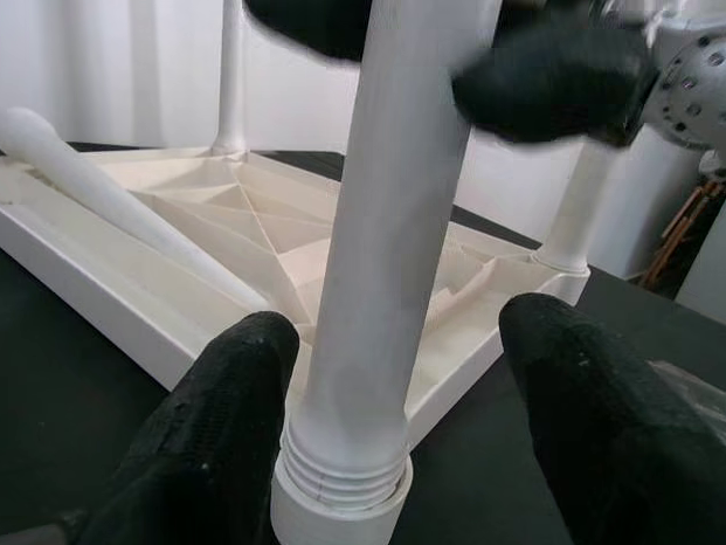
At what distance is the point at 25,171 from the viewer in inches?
12.13

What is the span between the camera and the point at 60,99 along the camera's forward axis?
0.60 m

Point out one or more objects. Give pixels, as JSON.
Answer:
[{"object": "loose leg", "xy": [118, 202]}]

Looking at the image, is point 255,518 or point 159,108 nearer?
point 255,518

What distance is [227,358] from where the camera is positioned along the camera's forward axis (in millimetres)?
79

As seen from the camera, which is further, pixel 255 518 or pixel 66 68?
pixel 66 68

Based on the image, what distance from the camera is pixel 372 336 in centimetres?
12.8

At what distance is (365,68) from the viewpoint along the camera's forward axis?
0.11 metres

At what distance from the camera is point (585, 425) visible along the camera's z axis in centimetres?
6.6

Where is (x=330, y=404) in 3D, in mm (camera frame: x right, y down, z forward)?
(-9, 39, 140)

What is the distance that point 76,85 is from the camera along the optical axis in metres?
0.61

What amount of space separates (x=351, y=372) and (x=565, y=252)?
237mm

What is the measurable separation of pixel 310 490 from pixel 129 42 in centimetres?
67.1

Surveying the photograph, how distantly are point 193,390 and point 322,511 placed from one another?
9.3 cm

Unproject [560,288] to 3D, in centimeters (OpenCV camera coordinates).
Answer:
(13.7, 1.1, 32.7)

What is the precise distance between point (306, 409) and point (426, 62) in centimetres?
10.3

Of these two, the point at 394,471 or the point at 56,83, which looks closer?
the point at 394,471

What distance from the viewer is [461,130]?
0.11m
